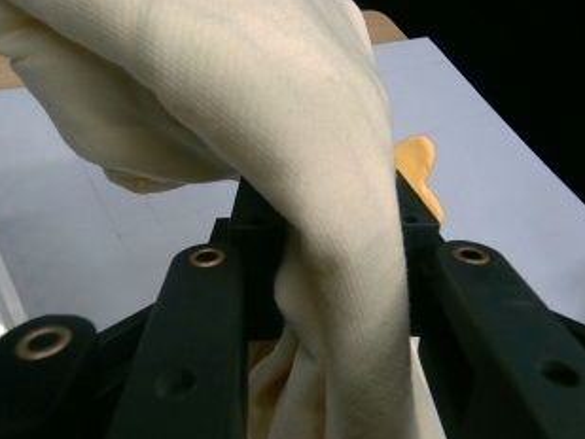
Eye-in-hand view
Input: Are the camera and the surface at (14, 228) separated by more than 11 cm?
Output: yes
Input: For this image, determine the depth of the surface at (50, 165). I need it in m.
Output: The camera is 0.295 m from the surface at (50, 165).
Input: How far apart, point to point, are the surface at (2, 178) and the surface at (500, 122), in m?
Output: I get 0.566 m.
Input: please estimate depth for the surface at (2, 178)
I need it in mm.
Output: 276 mm from the camera.
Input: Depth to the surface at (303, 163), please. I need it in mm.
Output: Roughly 72 mm from the viewpoint.
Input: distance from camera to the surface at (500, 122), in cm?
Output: Around 55.8 cm.
